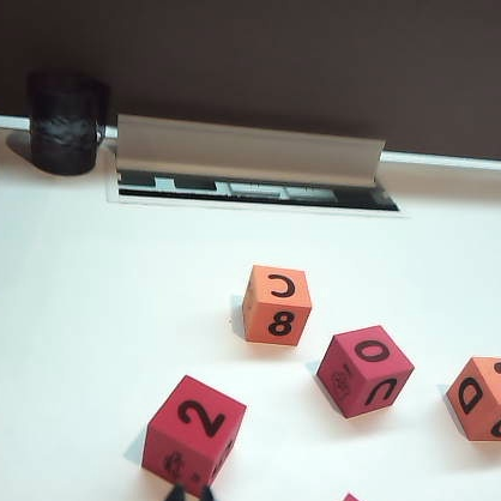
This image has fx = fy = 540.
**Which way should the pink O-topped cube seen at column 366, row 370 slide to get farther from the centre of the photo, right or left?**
Right

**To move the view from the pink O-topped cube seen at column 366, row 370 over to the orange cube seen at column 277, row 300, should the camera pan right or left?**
Left

